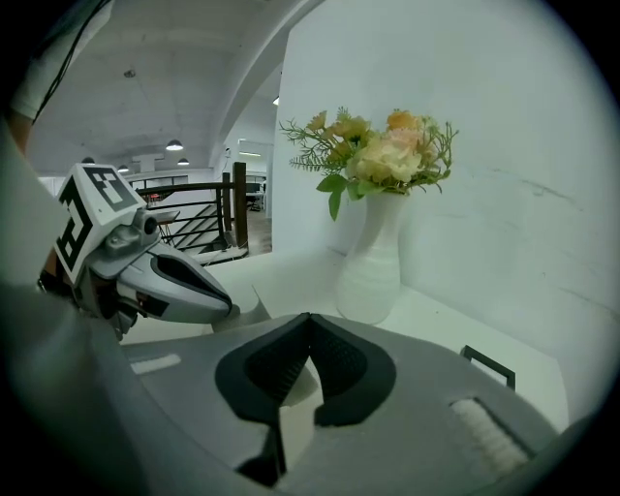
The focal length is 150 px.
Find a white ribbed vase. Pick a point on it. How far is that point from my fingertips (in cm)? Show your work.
Where the fingertips would meet: pixel (301, 312), depth: about 10.7 cm
White ribbed vase: pixel (369, 281), depth: about 17.6 cm
Ahead = object depth - fingertip depth = 17.6 - 10.7 = 6.9 cm
Right of the fingertips: about 8.2 cm
Down from the fingertips: about -0.4 cm
Total distance = sqrt(ahead^2 + right^2 + down^2) = sqrt(6.9^2 + 8.2^2 + (-0.4)^2) = 10.7 cm
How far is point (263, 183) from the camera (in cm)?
459.2
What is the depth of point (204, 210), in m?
1.997
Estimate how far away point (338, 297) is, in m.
0.224
